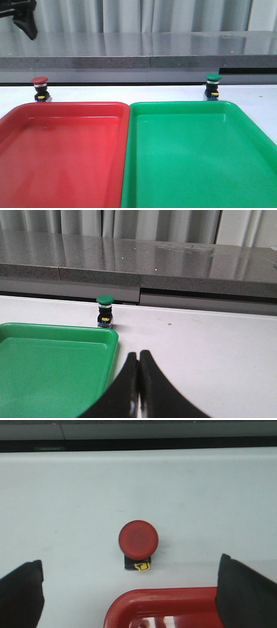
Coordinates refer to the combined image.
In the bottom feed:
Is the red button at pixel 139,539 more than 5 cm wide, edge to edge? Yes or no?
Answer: no
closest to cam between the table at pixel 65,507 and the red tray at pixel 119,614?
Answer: red tray
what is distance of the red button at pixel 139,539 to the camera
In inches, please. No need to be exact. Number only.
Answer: 9
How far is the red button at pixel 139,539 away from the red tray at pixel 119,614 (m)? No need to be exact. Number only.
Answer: 0.08
